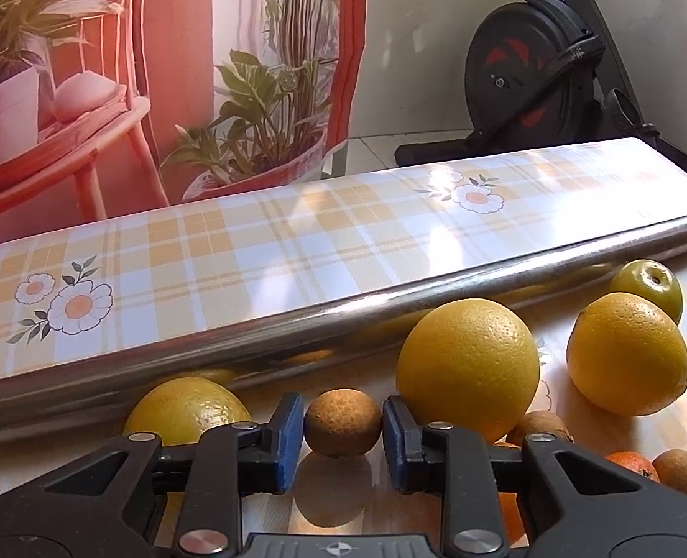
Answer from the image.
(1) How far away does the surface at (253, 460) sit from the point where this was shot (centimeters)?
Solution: 9.7 cm
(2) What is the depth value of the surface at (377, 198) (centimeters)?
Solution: 31.0 cm
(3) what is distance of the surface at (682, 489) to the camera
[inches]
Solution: 5.5 in
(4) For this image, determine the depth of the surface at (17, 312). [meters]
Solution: 0.211 m
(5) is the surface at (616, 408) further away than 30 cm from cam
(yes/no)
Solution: no
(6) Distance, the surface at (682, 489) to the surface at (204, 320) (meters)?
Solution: 0.234 m
